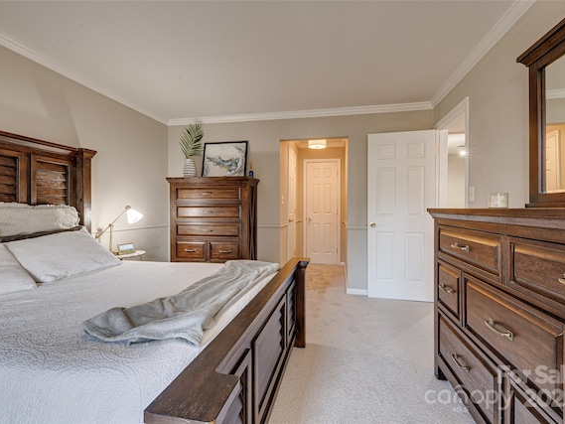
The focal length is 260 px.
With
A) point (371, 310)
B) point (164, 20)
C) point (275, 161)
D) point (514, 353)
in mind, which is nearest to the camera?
point (514, 353)

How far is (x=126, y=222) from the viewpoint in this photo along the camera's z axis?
129 inches

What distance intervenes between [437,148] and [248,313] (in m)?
3.25

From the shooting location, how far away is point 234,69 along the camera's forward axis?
8.57 ft

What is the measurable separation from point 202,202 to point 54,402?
297 cm

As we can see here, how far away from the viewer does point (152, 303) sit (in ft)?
3.80

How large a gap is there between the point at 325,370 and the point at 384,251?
201cm

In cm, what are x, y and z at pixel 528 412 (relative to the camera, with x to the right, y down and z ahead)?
(87, 71, 92)

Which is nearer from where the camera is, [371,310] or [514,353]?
[514,353]

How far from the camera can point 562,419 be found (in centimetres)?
78

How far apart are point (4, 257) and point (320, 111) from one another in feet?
11.5

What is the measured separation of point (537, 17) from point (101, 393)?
9.37ft

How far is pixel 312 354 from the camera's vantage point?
2.13 meters

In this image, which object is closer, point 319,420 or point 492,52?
point 319,420

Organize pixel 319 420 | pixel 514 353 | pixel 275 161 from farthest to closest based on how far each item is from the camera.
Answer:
pixel 275 161, pixel 319 420, pixel 514 353

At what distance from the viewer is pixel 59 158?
2.44 meters

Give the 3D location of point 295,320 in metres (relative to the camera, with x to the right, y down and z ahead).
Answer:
(0.11, 0.93, 2.23)

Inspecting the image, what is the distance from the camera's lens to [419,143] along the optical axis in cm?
335

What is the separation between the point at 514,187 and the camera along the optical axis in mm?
1838

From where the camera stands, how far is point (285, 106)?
3.59 meters

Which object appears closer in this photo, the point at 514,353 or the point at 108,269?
the point at 514,353

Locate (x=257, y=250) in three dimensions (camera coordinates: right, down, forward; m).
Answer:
(-0.38, 0.59, 3.96)

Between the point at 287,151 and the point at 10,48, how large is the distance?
324 centimetres
